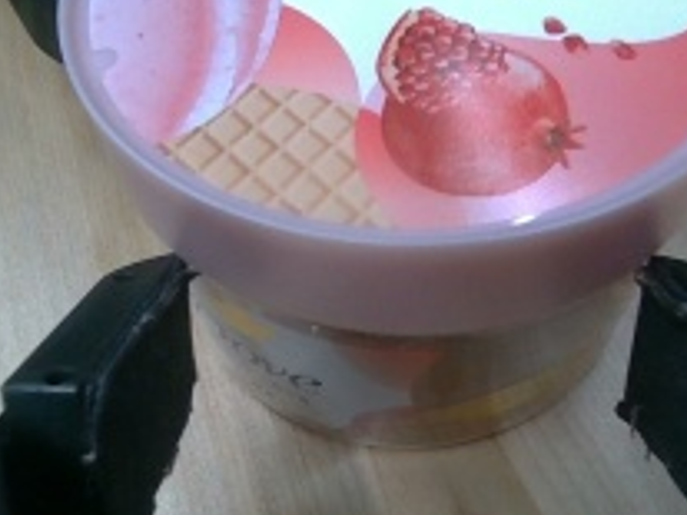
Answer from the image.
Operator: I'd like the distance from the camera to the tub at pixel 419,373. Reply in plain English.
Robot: The depth at the tub at pixel 419,373 is 9.0 centimeters.
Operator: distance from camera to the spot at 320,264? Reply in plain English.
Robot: Relative to the camera, the spot at 320,264 sits at a depth of 7.0 centimeters.
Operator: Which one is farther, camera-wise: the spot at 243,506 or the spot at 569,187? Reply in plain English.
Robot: Between the spot at 243,506 and the spot at 569,187, the object deeper in the scene is the spot at 243,506.
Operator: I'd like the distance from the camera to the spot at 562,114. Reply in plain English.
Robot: The image puts the spot at 562,114 at a depth of 7.4 centimeters.
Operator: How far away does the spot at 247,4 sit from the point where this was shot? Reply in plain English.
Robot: The distance between the lens and the spot at 247,4 is 8.4 centimeters.
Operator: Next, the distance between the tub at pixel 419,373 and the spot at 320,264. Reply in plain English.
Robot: distance from the tub at pixel 419,373 to the spot at 320,264 is roughly 2.7 centimeters
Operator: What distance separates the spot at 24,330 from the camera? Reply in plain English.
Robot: From where the picture was taken, the spot at 24,330 is about 15.0 centimeters away.
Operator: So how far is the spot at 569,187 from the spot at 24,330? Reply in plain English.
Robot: The spot at 24,330 lies at a distance from the spot at 569,187 of about 12.1 centimeters.
